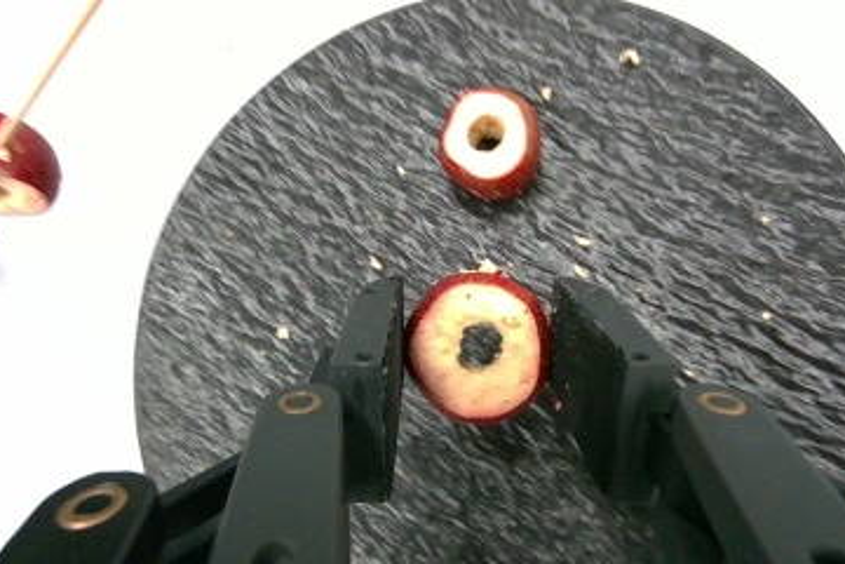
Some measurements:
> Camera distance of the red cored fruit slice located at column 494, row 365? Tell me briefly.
8.6cm from the camera.
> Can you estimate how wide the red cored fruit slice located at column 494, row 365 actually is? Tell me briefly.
About 2.4cm.
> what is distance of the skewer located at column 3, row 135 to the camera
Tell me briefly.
Estimated at 12.3cm.
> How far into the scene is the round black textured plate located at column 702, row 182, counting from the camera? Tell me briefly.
Somewhere near 13.9cm.
